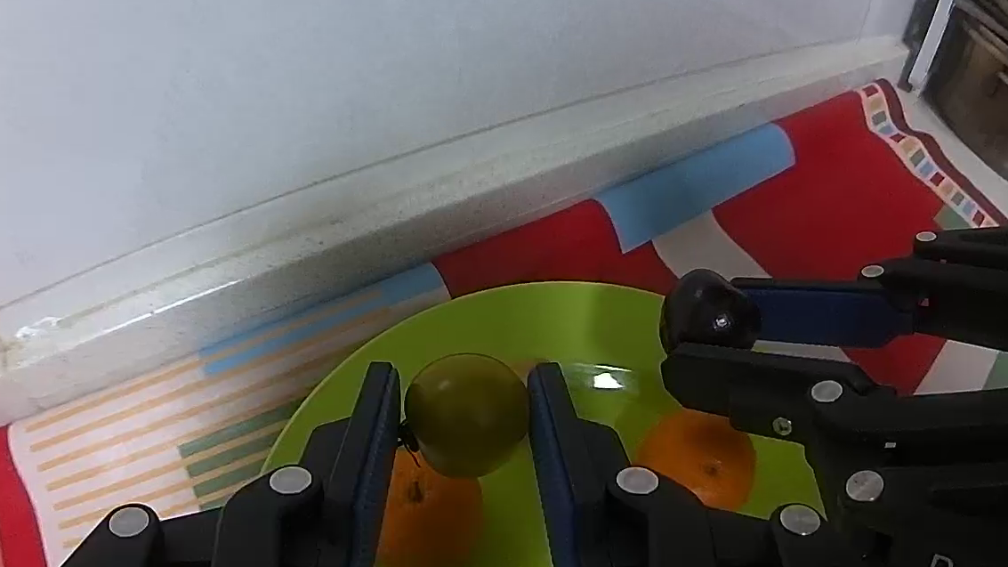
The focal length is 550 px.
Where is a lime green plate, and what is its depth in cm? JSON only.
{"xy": [560, 328], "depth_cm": 20.7}
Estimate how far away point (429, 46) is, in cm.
18.3
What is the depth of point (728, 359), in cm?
11.3
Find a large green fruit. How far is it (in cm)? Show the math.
Pixel: (466, 408)
Edge pixels: (416, 438), (524, 386)
Size in the image = √((524 - 416)² + (438 - 386)²) = 120 px
Real size ≈ 2.5 cm
Distance from the camera = focal length · real size / size in the image = 550 · 2.5 / 120 = 11.5 cm
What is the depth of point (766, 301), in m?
0.133
